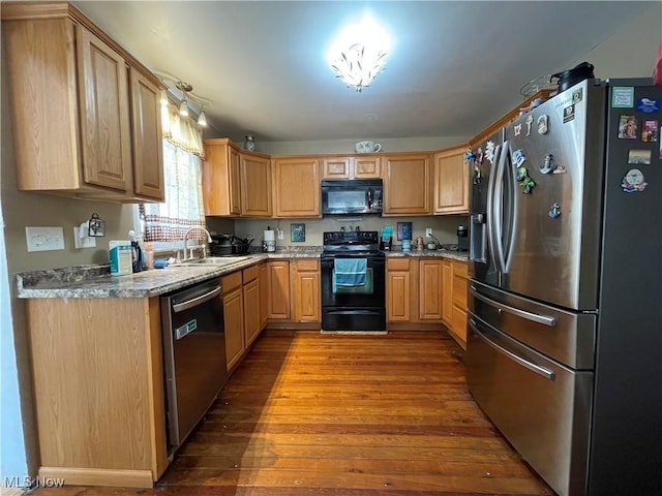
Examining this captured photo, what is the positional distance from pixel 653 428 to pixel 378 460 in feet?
3.79

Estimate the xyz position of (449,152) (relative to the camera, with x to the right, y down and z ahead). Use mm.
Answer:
(1436, -1160, 3439)

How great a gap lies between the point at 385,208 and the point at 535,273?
8.09ft

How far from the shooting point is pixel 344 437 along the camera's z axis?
1618mm

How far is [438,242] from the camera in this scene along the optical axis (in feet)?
12.9

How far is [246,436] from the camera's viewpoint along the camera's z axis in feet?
5.38

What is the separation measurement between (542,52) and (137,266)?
10.5 ft

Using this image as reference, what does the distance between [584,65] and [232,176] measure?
9.65 ft

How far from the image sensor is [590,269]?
1.11m

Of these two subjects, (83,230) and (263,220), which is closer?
(83,230)

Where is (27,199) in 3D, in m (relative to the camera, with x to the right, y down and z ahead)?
(-1.42, -0.23, 1.33)

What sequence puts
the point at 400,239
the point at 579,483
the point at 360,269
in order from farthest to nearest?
the point at 400,239 → the point at 360,269 → the point at 579,483

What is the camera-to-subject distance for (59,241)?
1486 mm

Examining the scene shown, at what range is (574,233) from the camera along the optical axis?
113cm

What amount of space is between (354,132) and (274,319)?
2.55 metres

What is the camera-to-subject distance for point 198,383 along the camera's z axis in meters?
1.60

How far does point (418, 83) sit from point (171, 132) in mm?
2127

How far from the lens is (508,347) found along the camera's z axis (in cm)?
149

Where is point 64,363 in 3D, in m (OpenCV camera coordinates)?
(-1.22, 0.53, 1.30)

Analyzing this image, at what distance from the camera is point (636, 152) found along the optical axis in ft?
3.51

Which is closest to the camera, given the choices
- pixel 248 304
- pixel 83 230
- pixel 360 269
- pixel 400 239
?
pixel 83 230

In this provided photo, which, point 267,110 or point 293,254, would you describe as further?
point 293,254

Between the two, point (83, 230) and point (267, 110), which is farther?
point (267, 110)
